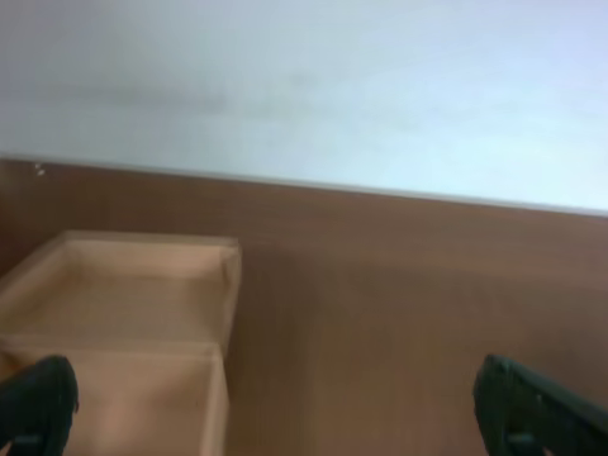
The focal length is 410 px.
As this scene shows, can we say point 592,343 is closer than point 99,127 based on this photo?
Yes

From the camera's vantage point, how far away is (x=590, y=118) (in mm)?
534

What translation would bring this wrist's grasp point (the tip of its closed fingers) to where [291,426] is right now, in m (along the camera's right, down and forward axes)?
(-0.005, 0.158, 0.301)

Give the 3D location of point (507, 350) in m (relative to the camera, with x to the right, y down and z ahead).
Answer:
(0.226, 0.136, 0.468)

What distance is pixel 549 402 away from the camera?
73 mm

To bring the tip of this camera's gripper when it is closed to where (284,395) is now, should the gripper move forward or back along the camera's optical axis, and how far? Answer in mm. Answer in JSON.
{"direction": "forward", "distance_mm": 321}

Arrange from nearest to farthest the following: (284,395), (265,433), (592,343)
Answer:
(265,433)
(284,395)
(592,343)

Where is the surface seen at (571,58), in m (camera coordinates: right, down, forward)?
(0.305, -0.193, 0.484)

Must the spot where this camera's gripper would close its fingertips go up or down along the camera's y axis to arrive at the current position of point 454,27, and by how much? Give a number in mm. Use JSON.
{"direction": "up", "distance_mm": 259}

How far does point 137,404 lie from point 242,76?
404mm

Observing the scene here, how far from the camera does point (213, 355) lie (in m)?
0.355

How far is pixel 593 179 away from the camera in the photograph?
1.971 ft

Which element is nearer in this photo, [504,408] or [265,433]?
[504,408]

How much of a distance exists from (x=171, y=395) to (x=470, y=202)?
0.499m

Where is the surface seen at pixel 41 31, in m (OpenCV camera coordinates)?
(-0.337, -0.253, 0.504)

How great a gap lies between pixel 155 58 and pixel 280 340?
387 mm

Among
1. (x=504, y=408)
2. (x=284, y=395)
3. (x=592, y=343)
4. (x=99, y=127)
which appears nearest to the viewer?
(x=504, y=408)

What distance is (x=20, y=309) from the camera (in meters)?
0.394

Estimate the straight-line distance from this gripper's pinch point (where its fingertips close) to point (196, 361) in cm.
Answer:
28.8

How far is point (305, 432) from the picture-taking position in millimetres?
392

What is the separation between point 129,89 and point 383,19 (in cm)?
34.4

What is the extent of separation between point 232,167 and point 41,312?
1.094ft

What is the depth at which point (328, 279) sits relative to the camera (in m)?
0.523

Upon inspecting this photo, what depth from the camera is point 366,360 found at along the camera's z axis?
1.473 feet

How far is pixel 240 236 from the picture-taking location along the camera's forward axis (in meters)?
0.565

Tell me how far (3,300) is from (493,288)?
0.547m

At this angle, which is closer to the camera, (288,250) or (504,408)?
(504,408)
